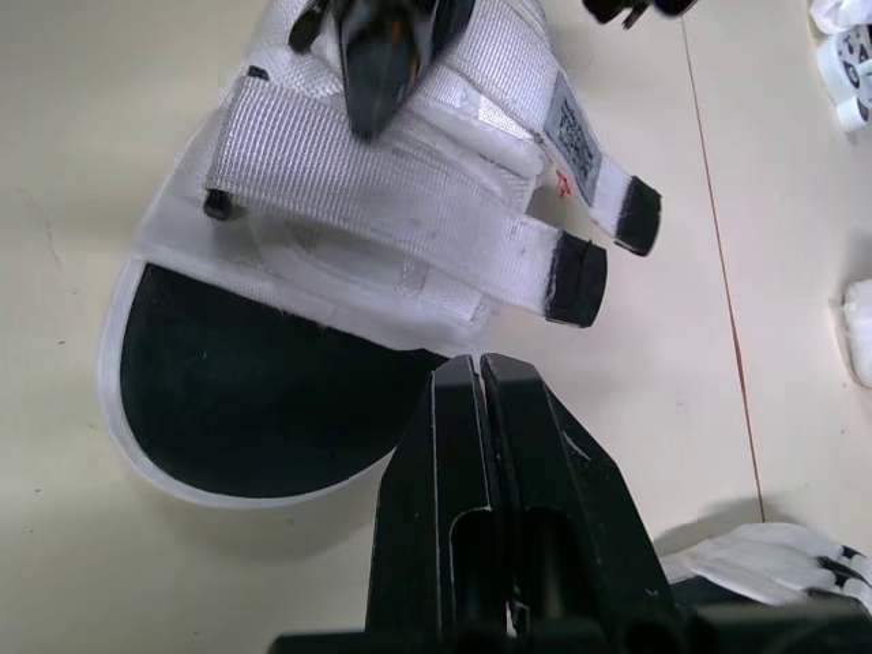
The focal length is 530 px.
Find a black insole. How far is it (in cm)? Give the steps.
Position in the image: (252, 401)
Edges: (237, 495), (293, 316)
Size in the image = sqrt((293 - 237)**2 + (495 - 316)**2) = 188 px
Actual size ~ 4.6 cm
Depth = focal length * actual size / size in the image = 530 * 4.6 / 188 = 13.0 cm
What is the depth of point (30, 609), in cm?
11.5
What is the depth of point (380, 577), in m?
0.057
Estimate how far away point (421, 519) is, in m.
0.061
